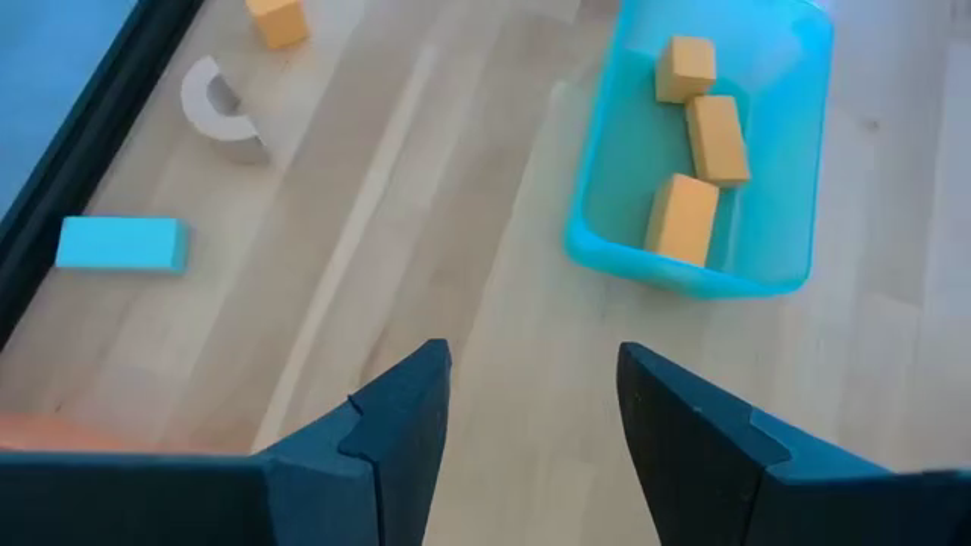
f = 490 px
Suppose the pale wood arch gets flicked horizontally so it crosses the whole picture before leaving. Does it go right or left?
right

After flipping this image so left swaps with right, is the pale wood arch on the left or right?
right

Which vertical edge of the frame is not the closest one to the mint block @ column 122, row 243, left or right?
right

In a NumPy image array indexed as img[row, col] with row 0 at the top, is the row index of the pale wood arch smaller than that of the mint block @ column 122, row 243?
yes

